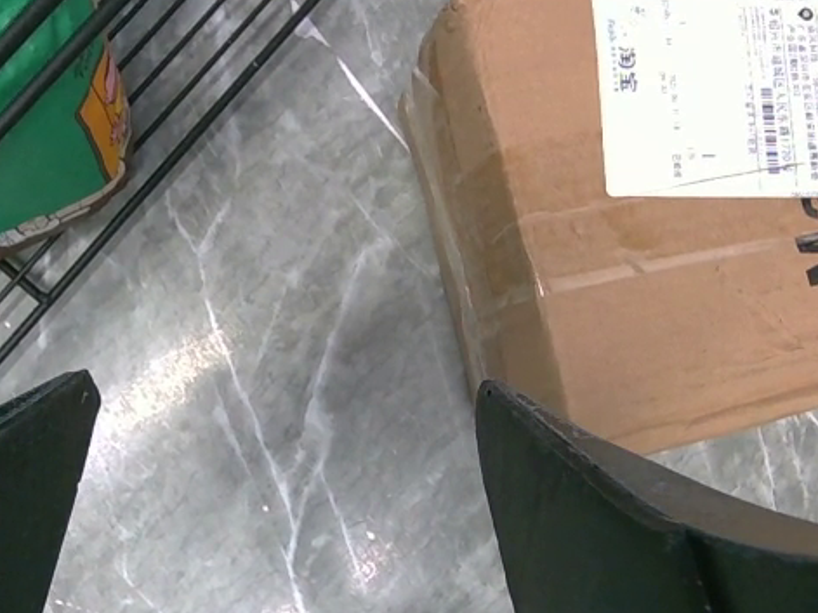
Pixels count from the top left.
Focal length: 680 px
[request] Would a person facing the camera see the green packet near x=54, y=169 to the left of the white printed label near x=733, y=89?
[reply] No
[request] When shrinking the frame from the right edge only, which survives the crop longest, the white printed label near x=733, y=89 or the green packet near x=54, y=169?
[reply] The green packet
